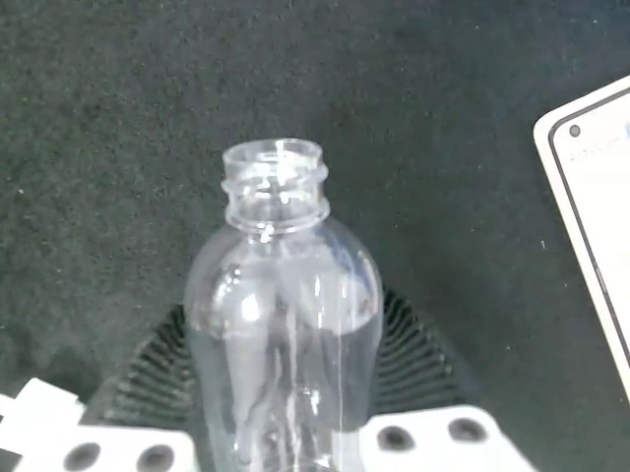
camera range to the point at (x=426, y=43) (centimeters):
17
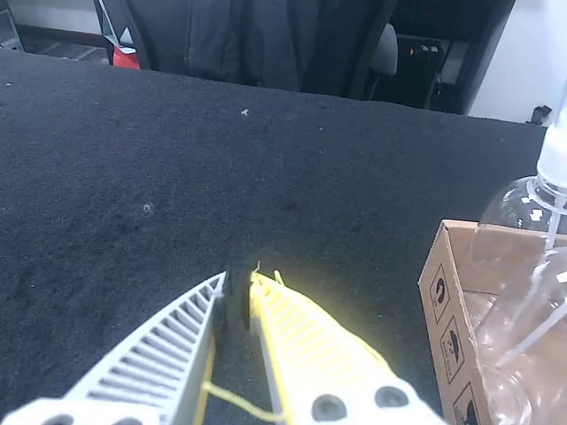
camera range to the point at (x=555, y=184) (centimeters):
16
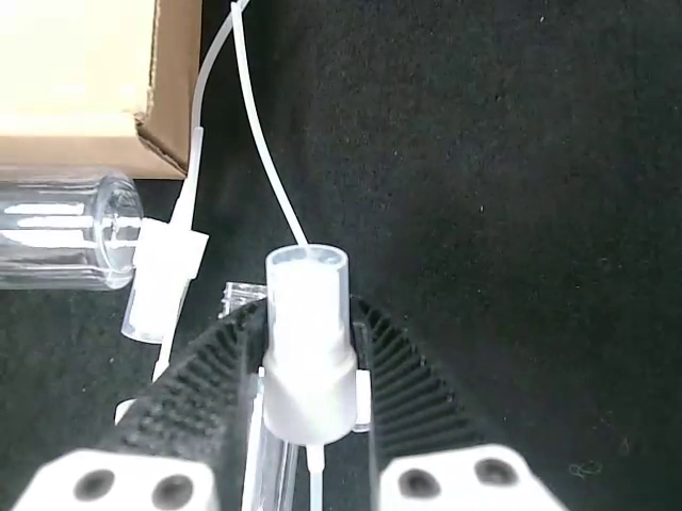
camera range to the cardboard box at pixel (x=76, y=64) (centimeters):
14
